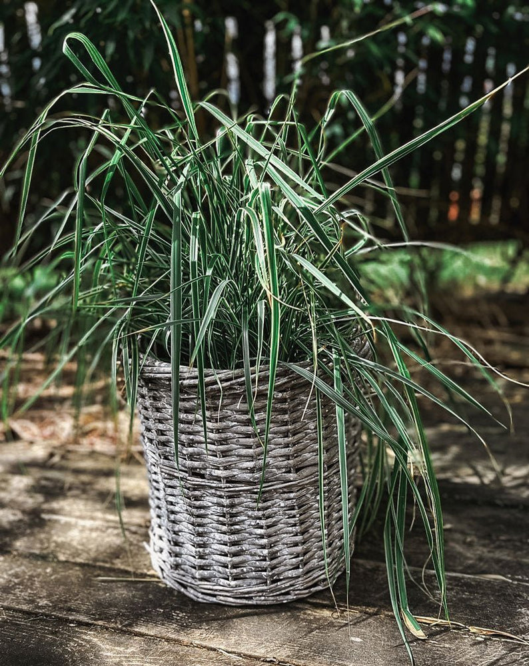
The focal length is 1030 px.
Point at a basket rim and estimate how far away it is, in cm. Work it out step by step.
Position in the image: (234, 373)
Edge pixels: (140, 373), (370, 353)
Apparent size = sqrt((370 - 140)^2 + (373 - 353)^2) = 231 px
True size ≈ 23.6 cm
Distance = focal length * true size / apparent size = 1030 * 23.6 / 231 = 105.2 cm
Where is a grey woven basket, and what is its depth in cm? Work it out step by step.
Position in the image: (228, 487)
Edge pixels: (194, 369), (284, 599)
Apparent size = sqrt((284 - 194)^2 + (599 - 369)^2) = 247 px
True size ≈ 26.0 cm
Distance = focal length * true size / apparent size = 1030 * 26.0 / 247 = 108.4 cm
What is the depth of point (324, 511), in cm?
110.7
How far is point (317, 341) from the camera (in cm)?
107.5
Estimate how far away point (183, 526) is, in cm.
110.6
